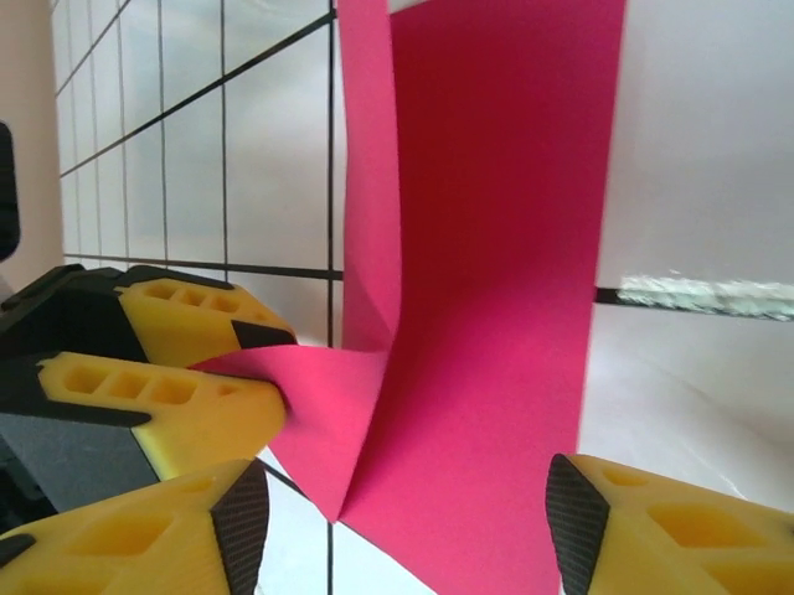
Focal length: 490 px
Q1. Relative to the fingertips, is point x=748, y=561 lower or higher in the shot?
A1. Lower

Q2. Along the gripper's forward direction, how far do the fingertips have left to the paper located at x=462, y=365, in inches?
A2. Roughly 2.3 inches

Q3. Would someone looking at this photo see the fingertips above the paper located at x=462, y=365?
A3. No

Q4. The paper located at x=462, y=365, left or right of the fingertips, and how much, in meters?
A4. 0.018 meters to the right

